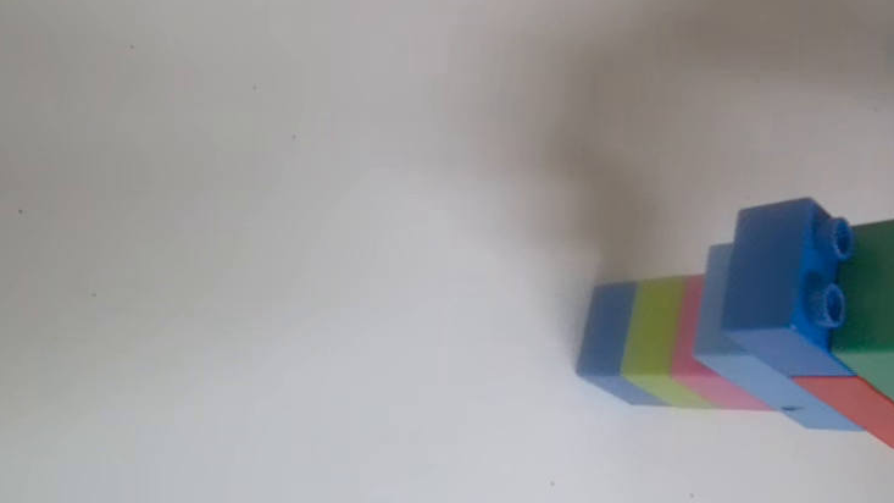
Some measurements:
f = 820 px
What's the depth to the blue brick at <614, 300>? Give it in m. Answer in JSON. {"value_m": 0.276}
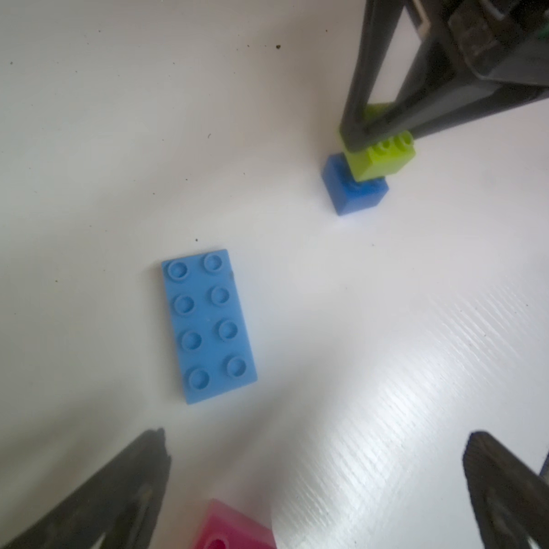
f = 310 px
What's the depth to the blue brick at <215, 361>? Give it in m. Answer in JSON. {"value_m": 0.139}
